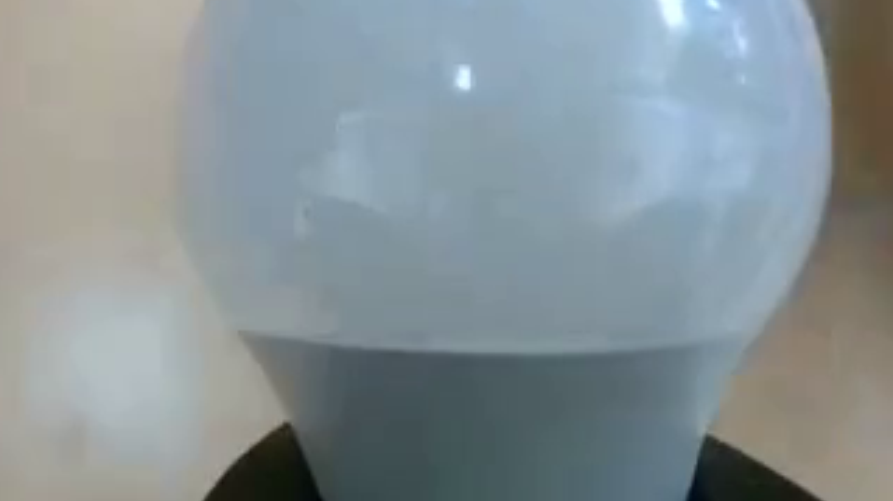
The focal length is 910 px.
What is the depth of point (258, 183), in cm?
7.3
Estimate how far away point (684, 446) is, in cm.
7.8
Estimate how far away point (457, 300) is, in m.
0.068
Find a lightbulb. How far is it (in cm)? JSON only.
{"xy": [505, 152], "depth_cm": 6.7}
